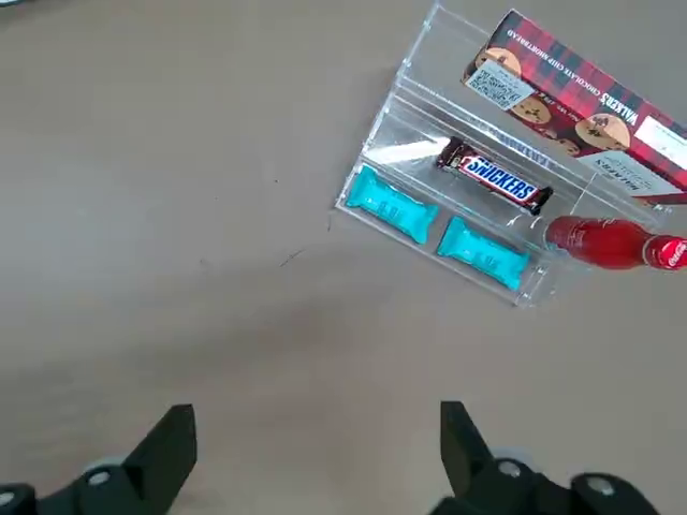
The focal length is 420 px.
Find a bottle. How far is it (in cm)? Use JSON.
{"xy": [607, 244], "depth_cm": 40.0}
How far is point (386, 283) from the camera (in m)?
0.608
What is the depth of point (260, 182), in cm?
58.9
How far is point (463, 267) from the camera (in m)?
0.600
